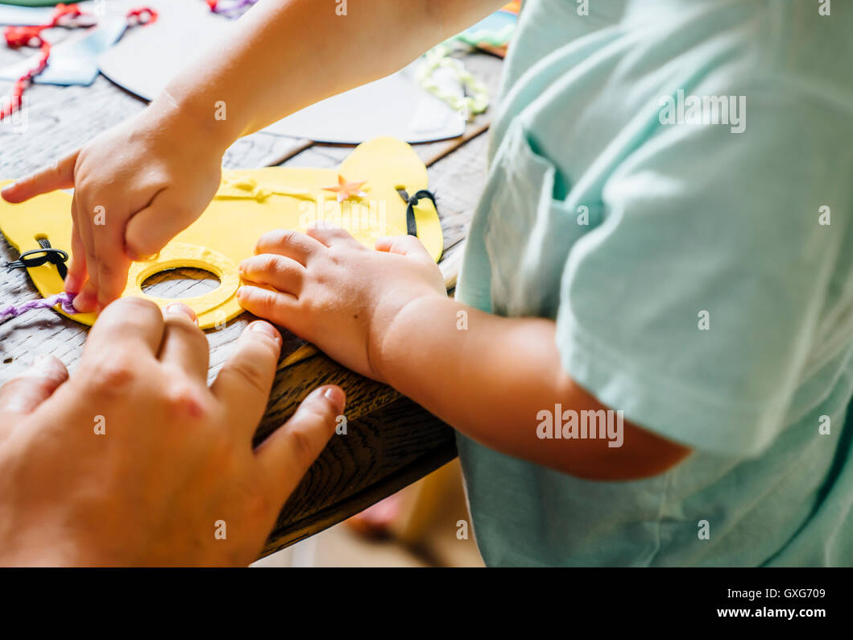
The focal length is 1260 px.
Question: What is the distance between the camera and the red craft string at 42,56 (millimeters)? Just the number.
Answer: 578

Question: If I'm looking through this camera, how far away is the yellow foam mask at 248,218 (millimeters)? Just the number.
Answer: 508

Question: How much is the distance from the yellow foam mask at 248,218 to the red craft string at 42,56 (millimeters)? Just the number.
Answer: 144

